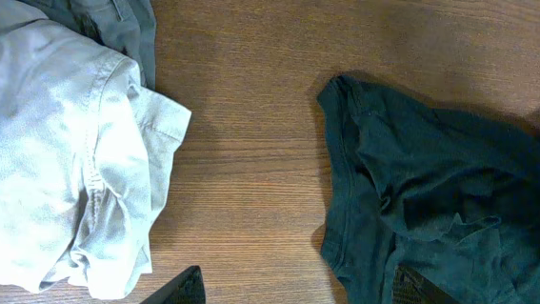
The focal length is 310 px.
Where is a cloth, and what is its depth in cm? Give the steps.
Pixel: (91, 131)
Edge pixels: (92, 41), (92, 295)
Span in the image = 295 − 41 = 254 px
Physical span ≈ 16.8 cm
Distance = focal length × physical span / span in the image = 310 × 16.8 / 254 = 20.5 cm
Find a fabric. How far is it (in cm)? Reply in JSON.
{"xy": [116, 22], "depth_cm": 21.3}
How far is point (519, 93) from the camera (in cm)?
33.6
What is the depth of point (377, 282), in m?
0.31
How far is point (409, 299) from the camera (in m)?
0.08
